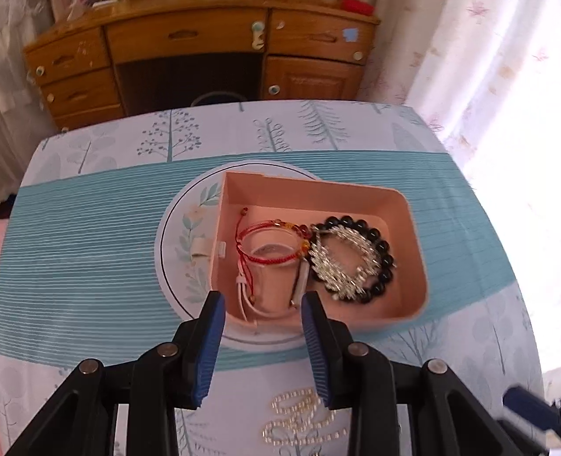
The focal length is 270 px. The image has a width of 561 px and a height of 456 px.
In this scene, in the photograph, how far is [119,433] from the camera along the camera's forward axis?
147 millimetres

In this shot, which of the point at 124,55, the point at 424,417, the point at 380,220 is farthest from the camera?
the point at 124,55

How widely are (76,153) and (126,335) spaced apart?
268 mm

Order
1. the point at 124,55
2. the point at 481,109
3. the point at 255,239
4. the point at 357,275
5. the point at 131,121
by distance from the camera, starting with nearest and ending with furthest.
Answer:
the point at 357,275 → the point at 255,239 → the point at 131,121 → the point at 481,109 → the point at 124,55

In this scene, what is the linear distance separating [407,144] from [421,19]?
0.440 metres

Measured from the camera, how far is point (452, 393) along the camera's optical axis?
5.5cm

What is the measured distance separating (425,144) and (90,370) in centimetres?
47.2

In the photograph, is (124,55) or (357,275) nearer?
(357,275)

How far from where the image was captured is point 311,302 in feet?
0.352

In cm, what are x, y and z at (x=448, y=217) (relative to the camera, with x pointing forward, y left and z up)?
(30.8, -22.1, 1.3)

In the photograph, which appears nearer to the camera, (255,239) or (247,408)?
(247,408)

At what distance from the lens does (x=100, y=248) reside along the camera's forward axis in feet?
0.758

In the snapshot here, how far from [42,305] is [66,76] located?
866 mm

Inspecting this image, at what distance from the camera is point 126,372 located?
0.066 meters

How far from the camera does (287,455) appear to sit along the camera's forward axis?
161 mm

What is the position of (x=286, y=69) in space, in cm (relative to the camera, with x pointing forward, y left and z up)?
(77.0, -2.4, 51.1)

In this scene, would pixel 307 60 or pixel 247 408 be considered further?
pixel 307 60

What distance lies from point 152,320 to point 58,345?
10.8cm

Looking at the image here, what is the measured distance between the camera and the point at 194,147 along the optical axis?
314mm

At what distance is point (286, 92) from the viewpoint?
2.794 ft

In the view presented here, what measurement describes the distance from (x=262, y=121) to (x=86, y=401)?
1.192 ft

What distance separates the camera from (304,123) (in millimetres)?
362

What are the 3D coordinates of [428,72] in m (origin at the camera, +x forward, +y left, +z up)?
(0.500, -0.361, 0.369)
